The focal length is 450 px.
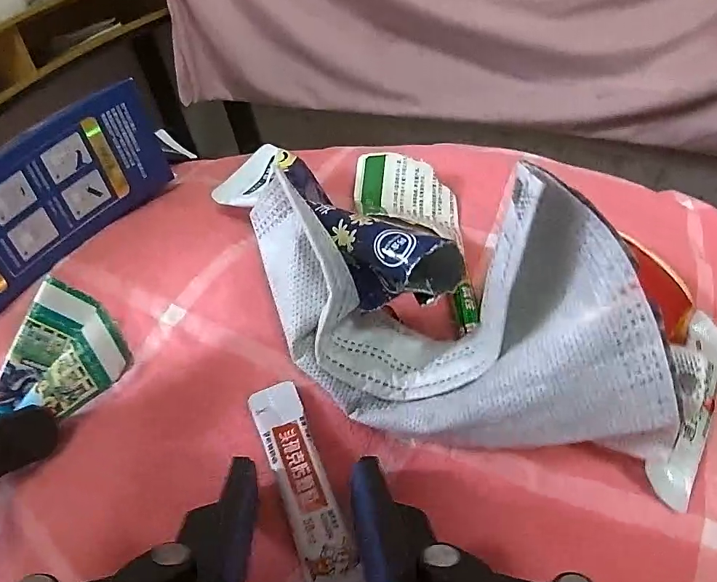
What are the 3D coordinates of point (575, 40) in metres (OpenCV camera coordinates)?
(0.426, -0.490, 0.686)

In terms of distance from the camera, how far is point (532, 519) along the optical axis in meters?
0.102

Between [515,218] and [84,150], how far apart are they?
0.230m

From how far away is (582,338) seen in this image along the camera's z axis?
0.280 feet

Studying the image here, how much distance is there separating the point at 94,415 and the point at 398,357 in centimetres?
11.1

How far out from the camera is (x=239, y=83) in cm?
102.1

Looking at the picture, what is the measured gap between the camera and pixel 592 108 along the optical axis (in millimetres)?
755

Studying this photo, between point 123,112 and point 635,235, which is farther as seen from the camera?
point 123,112

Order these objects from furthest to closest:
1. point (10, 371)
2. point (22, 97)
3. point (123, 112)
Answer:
point (22, 97) → point (123, 112) → point (10, 371)

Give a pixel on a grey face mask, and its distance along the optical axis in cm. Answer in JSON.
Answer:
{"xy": [485, 344], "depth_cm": 11.0}

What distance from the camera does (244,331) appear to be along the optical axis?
16.3 cm

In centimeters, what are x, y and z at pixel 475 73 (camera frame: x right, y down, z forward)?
(25.1, -45.2, 82.7)

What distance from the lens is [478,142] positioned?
3.432 ft

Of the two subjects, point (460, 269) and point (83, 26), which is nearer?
point (460, 269)

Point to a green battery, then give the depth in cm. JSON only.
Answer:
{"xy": [467, 307], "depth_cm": 16.4}

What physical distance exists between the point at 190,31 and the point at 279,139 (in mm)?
451

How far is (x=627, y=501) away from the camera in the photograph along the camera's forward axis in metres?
0.100

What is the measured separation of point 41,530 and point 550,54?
3.158ft

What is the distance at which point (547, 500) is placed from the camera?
0.105 meters
